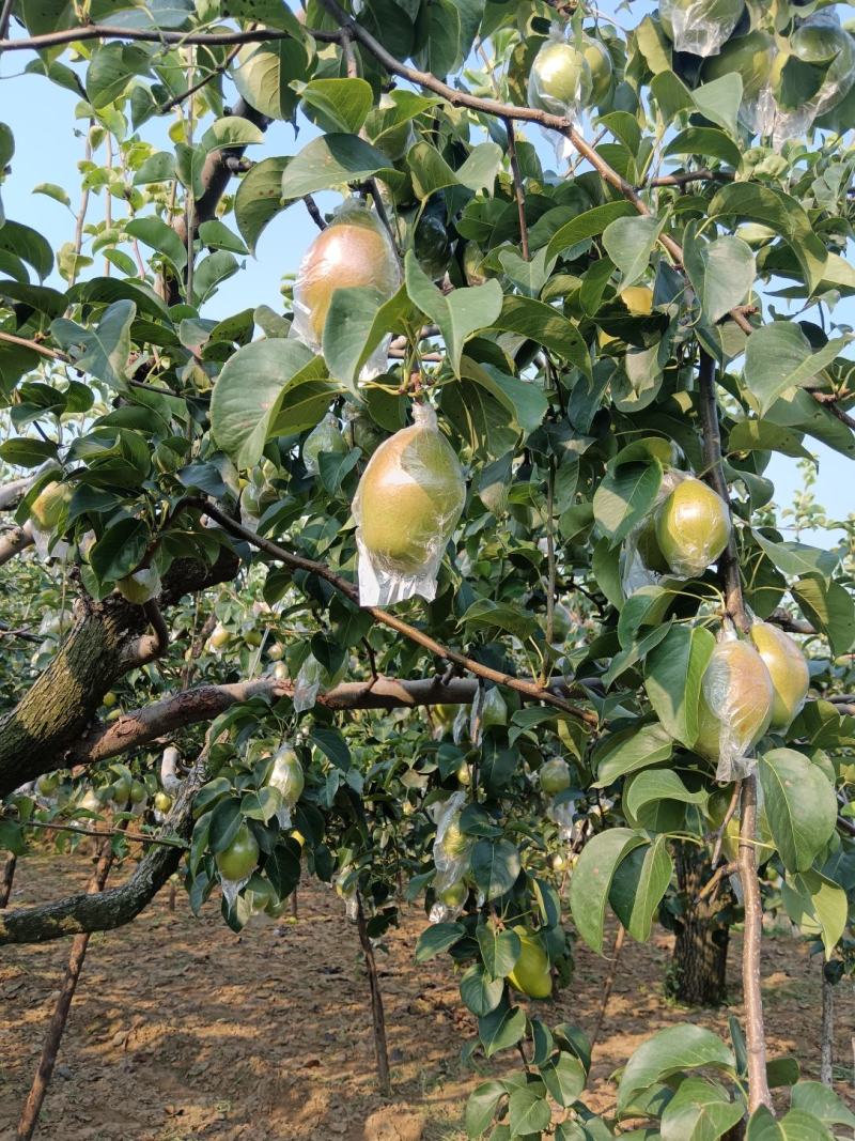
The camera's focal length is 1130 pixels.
### Tell me how wide the twig at (386, 617) is.
0.010 m.

### How far should the jaws open to grab the small green fruit at (693, 527)?
0.076 m.

### Please tell me whether the yellow pear at (733, 699) or the twig at (386, 617) is farther from the camera.
The twig.

### What is the true 3D distance from the yellow pear at (733, 699) to the small green fruit at (693, 527)?
0.137 m.

